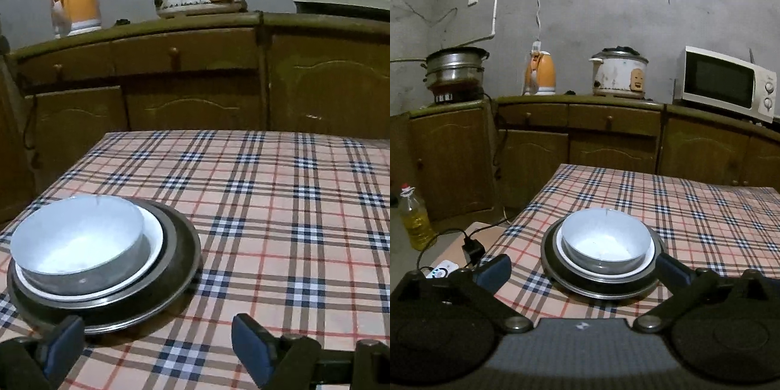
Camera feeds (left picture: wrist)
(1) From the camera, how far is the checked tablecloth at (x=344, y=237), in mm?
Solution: 393
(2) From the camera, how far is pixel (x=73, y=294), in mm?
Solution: 269
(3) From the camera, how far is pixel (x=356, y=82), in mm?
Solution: 723
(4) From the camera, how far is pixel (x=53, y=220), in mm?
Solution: 342
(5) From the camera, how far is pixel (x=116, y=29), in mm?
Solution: 822
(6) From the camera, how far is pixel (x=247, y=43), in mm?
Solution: 744
